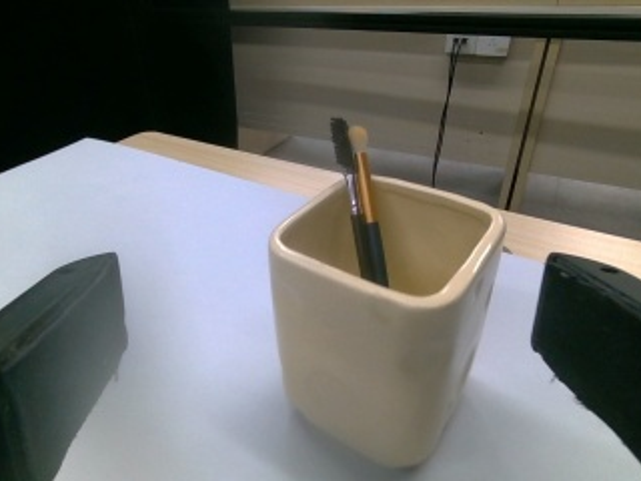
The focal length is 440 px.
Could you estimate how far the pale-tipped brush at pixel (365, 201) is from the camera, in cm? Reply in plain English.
Relative to the camera, the pale-tipped brush at pixel (365, 201) sits at a depth of 21.8 centimeters.
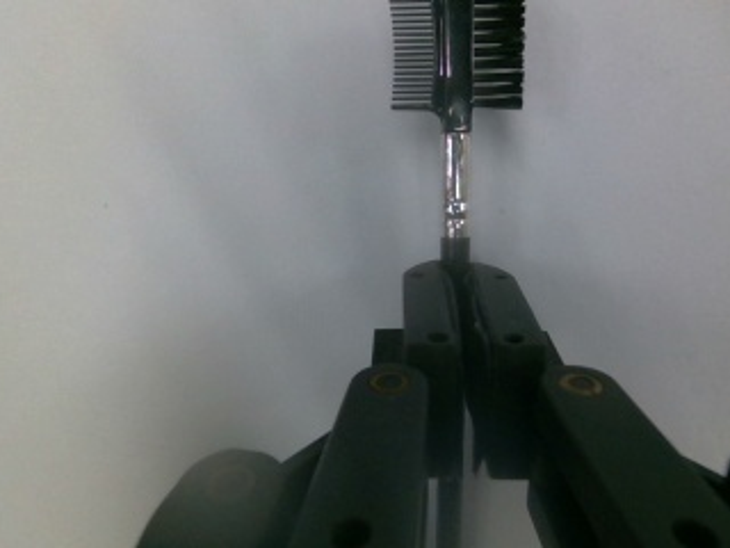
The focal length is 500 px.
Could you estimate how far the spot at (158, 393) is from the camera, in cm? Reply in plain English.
Relative to the camera, the spot at (158, 393) sits at a depth of 13.4 centimeters.
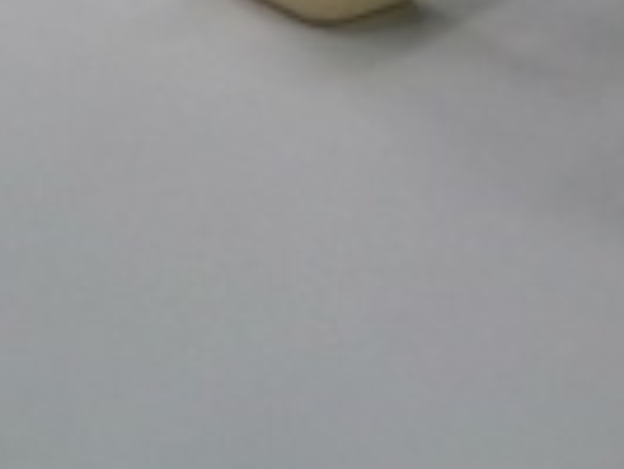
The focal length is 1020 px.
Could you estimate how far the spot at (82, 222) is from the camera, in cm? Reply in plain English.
Relative to the camera, the spot at (82, 222) sits at a depth of 29.2 centimeters.
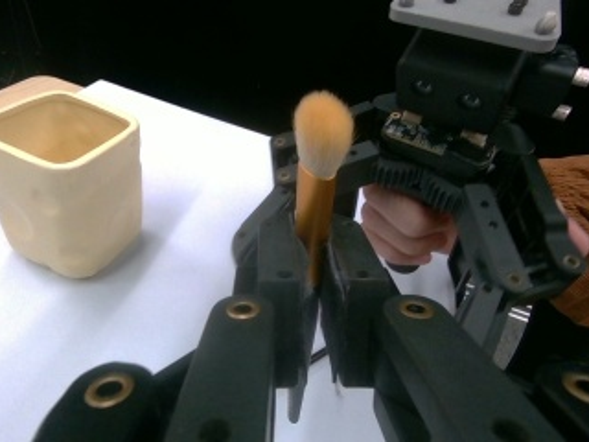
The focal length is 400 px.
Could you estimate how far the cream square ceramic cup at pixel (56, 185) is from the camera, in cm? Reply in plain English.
Relative to the camera, the cream square ceramic cup at pixel (56, 185) sits at a depth of 23.1 centimeters.
